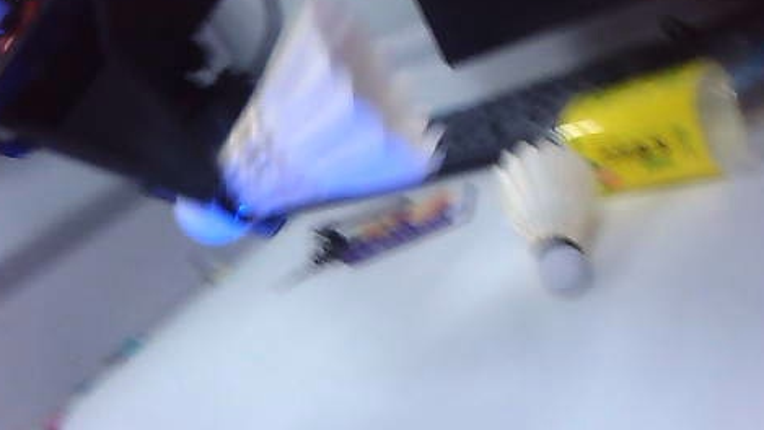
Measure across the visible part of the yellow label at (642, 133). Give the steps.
Actual size ≈ 6.2 cm
Opposite edges: (634, 80), (650, 185)
Apparent size = √((650 - 634)² + (185 - 80)²) = 106 px
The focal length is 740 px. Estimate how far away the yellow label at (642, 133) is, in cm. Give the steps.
Distance from the camera = focal length · actual size / apparent size = 740 · 6.2 / 106 = 43.3 cm
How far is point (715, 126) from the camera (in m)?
0.408
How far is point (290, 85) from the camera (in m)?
0.218
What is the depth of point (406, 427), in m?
0.366
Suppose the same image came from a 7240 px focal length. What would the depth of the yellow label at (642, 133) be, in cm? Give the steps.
Distance from the camera = focal length · actual size / apparent size = 7240 · 6.2 / 106 = 423.5 cm
